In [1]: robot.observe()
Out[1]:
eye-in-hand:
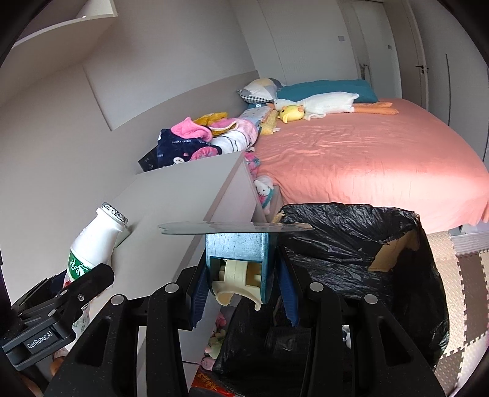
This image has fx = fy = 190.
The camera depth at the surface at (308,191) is 0.832 metres.
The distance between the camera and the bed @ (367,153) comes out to 0.787 metres.
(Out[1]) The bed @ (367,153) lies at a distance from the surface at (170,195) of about 0.916 metres.
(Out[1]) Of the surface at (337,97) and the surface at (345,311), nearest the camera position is the surface at (345,311).
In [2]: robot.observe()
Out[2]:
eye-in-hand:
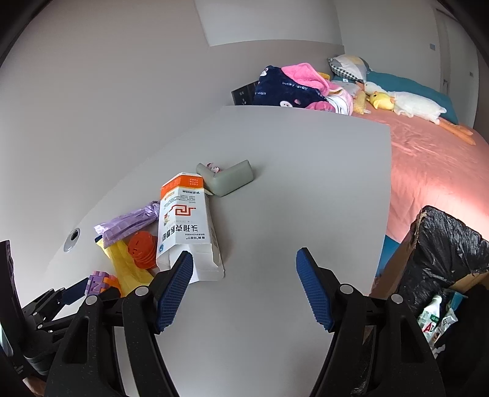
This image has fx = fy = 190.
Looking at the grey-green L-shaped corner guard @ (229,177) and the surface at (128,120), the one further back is the surface at (128,120).
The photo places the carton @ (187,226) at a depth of 0.182 metres.
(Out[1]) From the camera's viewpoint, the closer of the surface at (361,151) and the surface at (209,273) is the surface at (209,273).
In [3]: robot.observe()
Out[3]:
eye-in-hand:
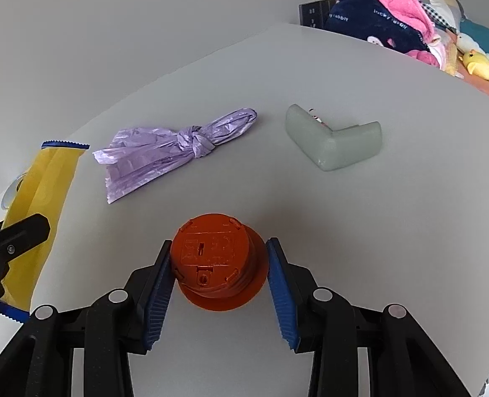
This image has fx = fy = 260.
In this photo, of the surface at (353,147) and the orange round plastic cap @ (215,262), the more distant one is the surface at (353,147).
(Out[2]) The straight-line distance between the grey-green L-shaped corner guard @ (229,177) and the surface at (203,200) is 0.045 metres.
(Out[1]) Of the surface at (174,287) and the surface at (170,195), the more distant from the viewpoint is the surface at (170,195).
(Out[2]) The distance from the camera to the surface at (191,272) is 0.110 metres.
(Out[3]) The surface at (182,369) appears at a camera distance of 0.121 metres.
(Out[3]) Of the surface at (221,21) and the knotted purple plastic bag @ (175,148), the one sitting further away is the surface at (221,21).
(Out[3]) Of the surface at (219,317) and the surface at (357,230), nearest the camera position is the surface at (219,317).
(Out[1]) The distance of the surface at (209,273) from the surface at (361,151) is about 0.999 metres.
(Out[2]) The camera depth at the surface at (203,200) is 0.218 metres.
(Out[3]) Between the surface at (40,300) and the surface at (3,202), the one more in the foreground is the surface at (40,300).
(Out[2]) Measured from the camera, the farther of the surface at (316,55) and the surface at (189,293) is the surface at (316,55).
